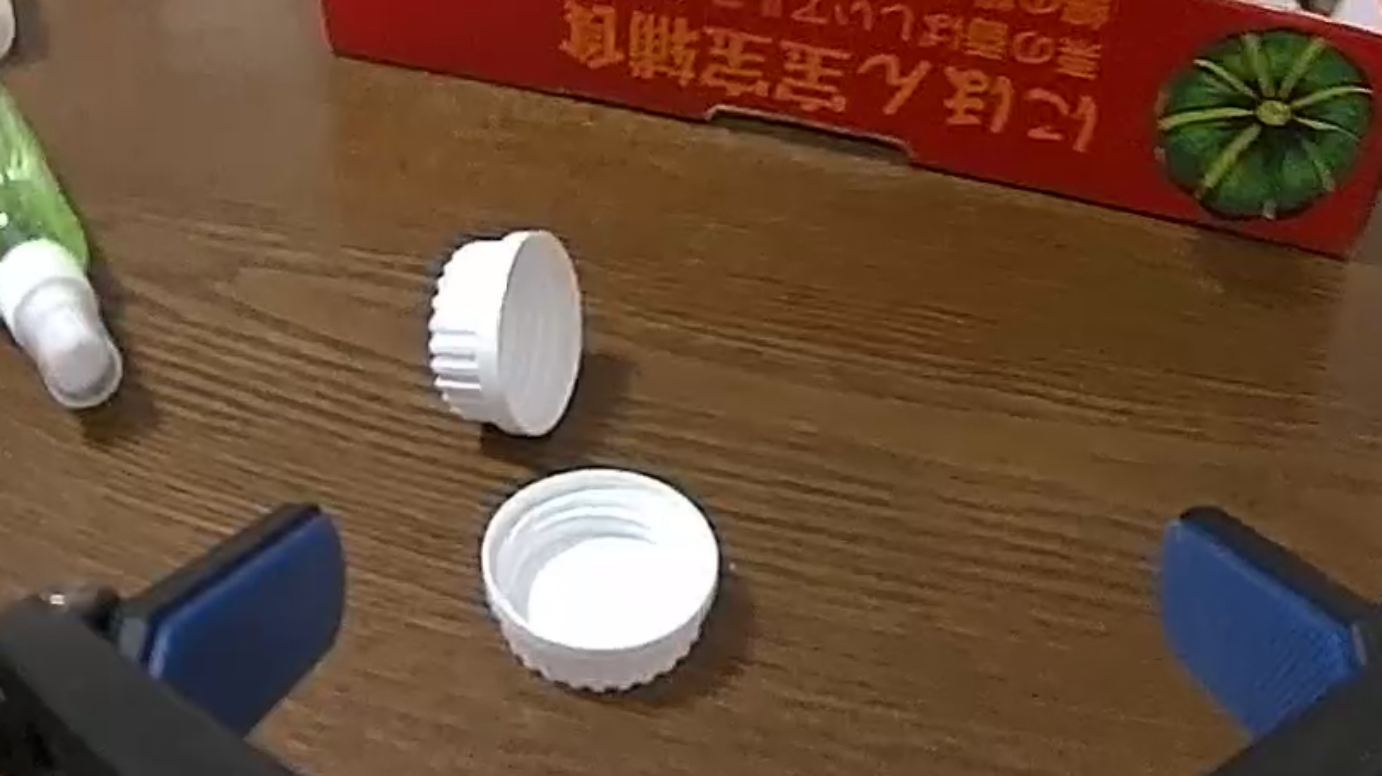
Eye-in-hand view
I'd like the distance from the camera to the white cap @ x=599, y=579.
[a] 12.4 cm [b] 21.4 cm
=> b
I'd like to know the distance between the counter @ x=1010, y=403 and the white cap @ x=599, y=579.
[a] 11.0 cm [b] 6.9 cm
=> a
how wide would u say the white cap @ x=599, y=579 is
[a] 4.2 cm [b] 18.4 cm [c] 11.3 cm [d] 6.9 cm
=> a
